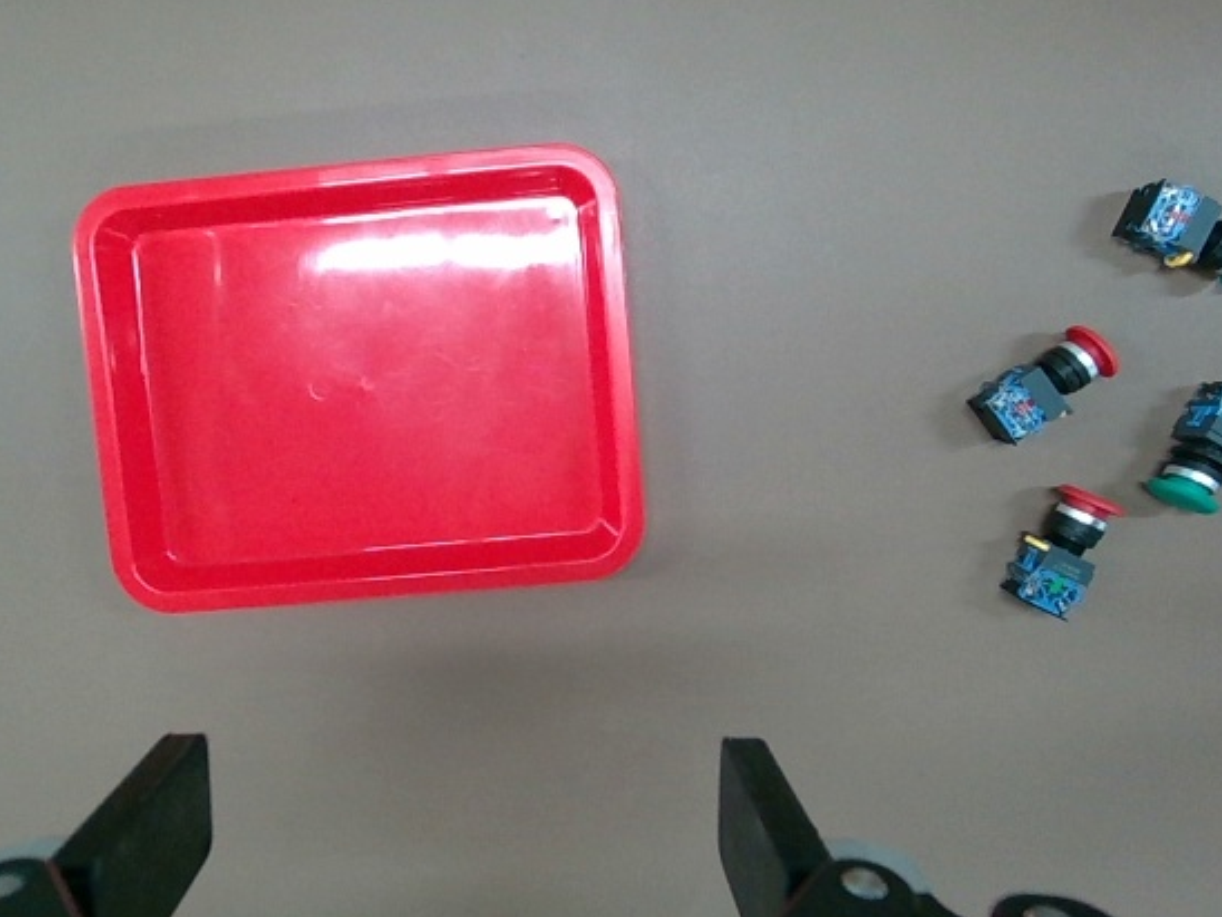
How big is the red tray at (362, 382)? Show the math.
True span ≈ 33.2 cm
Edge pixels: (93, 403), (633, 357)
Span in the image = √((633 − 93)² + (403 − 357)²) = 542 px
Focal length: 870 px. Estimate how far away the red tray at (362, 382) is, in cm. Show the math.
Depth = focal length × true span ÷ span in the image = 870 × 33.2 ÷ 542 = 53.3 cm
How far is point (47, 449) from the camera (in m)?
0.56
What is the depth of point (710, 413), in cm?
54.7
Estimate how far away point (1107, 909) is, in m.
0.57
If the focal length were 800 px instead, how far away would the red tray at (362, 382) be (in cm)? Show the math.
Depth = focal length × true span ÷ span in the image = 800 × 33.2 ÷ 542 = 49.0 cm
